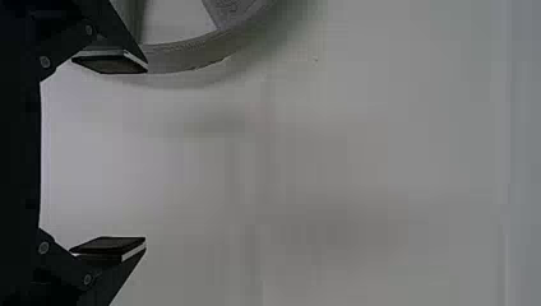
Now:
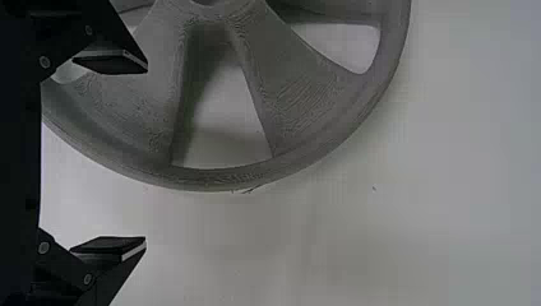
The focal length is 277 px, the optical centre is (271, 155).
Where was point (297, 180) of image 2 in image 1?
[250, 62]
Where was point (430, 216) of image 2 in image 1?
[366, 76]
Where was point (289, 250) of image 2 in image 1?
[253, 122]
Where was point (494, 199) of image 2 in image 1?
[414, 56]
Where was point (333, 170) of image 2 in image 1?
[279, 49]
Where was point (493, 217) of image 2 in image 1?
[415, 70]
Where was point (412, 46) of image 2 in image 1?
out of view
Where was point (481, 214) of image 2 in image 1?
[406, 70]
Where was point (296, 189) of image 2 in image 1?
[250, 69]
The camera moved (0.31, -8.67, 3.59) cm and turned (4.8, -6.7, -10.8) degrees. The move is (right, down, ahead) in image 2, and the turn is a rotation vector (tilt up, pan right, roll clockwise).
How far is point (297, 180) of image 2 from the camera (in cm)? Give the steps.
Same point in image 1: (250, 62)
Lens distortion: small
Without the rotation = (250, 62) rotated by (-4.8, 6.7, 10.8) degrees = (298, 88)
Shift in y = 88 − 180 = -92 px
Pixels from centre = 88 − 155 = -67 px
Depth = (focal length × move down − pixels from centre × move ahead) / shift = (277 × (-8.67) − (-67) × 3.59) / (-92) = (-2401.59 − (-240.53)) / (-92) = -2161.06 / (-92) = 23.5 cm
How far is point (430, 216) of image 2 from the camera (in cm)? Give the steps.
Same point in image 1: (366, 76)
Lens distortion: small
Without the rotation = (366, 76) rotated by (-4.8, 6.7, 10.8) degrees = (413, 120)
Shift in y = 120 − 216 = -96 px
Pixels from centre = 120 − 155 = -35 px
Depth = (focal length × move down − pixels from centre × move ahead) / shift = (277 × (-8.67) − (-35) × 3.59) / (-96) = (-2401.59 − (-125.65)) / (-96) = -2275.94 / (-96) = 23.7 cm
